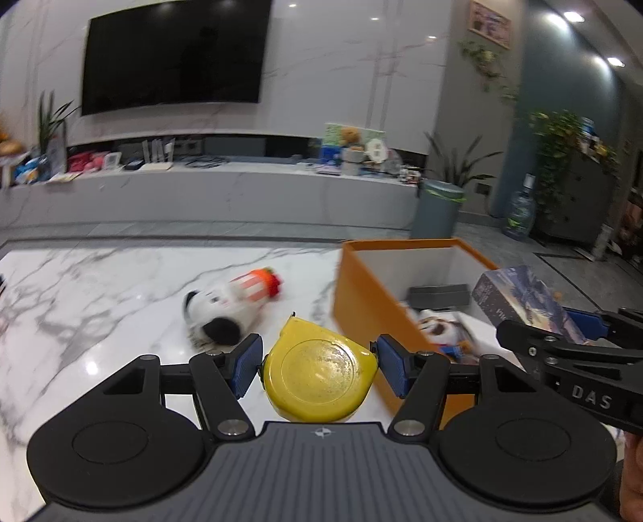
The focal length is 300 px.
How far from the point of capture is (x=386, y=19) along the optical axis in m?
1.375

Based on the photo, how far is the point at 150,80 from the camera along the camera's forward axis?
1261mm

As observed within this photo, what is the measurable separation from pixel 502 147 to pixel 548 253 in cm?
100.2

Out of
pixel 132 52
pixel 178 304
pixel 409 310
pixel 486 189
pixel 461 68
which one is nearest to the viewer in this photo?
pixel 178 304

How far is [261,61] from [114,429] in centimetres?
180.2

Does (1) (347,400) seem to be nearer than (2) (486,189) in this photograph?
Yes

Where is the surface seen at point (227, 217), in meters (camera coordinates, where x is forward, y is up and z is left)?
(1.659, 0.309, 0.555)

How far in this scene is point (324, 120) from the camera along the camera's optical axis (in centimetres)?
170.3

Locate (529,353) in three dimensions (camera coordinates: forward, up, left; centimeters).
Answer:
(12.3, -4.3, -10.5)

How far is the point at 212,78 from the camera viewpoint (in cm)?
135.2

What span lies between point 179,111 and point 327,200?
108.5 cm

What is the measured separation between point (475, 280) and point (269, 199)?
1414 millimetres

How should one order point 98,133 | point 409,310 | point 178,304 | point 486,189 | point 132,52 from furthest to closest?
point 486,189, point 98,133, point 132,52, point 409,310, point 178,304

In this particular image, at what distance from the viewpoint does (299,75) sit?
1.521 m

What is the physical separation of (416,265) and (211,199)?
1.432 meters

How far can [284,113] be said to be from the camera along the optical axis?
163.7 cm

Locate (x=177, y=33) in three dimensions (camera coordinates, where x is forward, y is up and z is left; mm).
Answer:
(1141, 1338, 822)

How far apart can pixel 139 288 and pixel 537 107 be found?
2.944 meters

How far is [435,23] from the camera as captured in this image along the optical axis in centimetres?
141.0

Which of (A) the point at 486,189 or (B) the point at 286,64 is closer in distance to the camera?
(B) the point at 286,64

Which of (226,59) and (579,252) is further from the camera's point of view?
(579,252)

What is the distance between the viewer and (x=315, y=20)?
133.5cm

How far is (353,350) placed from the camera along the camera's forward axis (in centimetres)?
12.4
